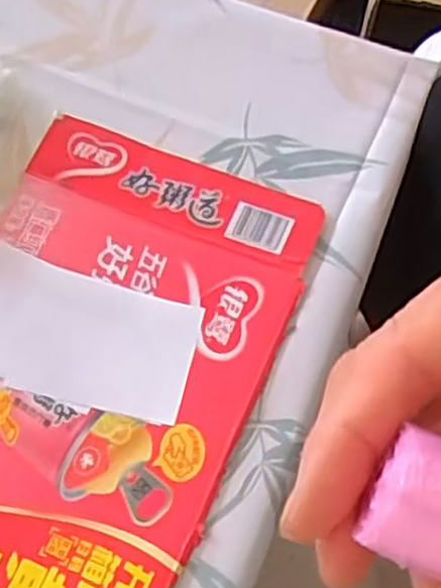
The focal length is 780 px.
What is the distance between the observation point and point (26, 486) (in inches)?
17.18

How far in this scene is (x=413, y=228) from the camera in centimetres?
56.0

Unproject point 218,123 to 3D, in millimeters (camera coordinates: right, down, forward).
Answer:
(-2, -114, 547)

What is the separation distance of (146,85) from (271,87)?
8.6 centimetres

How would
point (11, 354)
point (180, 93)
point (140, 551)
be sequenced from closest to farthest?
point (140, 551) → point (11, 354) → point (180, 93)

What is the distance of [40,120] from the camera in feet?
1.77

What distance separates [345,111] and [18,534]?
1.147ft

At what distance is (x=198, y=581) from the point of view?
420 millimetres

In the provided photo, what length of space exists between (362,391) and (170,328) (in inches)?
12.74

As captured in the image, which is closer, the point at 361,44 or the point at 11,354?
the point at 11,354

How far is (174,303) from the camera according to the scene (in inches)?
19.17

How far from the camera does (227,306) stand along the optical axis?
0.49 m

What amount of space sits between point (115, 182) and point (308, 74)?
155 millimetres

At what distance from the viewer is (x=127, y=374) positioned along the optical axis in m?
0.47

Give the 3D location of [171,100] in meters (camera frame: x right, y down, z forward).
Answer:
(-0.035, -0.130, 0.550)

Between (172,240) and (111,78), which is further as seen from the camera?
(111,78)

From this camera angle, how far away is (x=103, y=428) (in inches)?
17.80

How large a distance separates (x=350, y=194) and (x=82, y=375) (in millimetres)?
210

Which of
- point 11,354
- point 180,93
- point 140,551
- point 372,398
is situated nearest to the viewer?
point 372,398

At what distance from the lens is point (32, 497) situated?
0.43 m

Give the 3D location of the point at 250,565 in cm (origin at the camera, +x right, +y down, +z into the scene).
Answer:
(1.7, 15.5, 42.8)

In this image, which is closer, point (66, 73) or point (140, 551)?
point (140, 551)

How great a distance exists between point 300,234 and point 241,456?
149mm
